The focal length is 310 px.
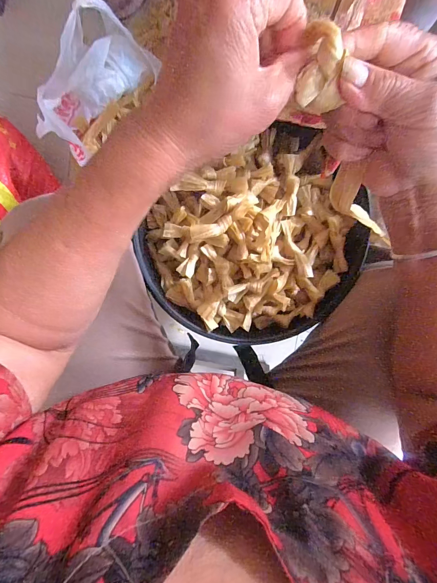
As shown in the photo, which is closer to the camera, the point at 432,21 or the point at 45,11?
the point at 432,21

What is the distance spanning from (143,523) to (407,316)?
285 millimetres

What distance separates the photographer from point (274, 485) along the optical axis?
19.7cm

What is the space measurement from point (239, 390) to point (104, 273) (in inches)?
5.70

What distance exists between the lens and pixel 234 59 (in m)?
0.158

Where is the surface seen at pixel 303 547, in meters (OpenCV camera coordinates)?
(0.045, 0.134, 0.163)

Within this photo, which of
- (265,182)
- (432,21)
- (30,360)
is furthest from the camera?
(432,21)

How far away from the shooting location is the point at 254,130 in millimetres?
183

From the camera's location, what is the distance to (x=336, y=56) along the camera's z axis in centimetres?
17.1

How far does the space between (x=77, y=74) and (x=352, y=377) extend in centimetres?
63.8

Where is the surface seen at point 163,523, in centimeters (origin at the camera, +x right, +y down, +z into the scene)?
(-2.9, 12.4, 16.5)

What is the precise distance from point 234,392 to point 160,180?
0.575 feet

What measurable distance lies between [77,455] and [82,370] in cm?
13.2

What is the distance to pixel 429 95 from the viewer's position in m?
0.168

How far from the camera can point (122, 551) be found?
0.143 m

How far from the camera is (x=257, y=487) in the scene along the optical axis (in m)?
0.200

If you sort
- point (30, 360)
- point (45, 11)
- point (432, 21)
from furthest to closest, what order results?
point (45, 11) > point (432, 21) > point (30, 360)

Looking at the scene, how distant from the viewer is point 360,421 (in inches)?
13.56

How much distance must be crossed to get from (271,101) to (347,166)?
0.097 m

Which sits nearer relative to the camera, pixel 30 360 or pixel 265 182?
pixel 30 360

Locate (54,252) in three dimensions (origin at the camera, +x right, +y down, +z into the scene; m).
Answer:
(-0.110, -0.026, 0.207)

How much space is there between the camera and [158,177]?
0.191m

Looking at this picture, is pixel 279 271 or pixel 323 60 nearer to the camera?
pixel 323 60
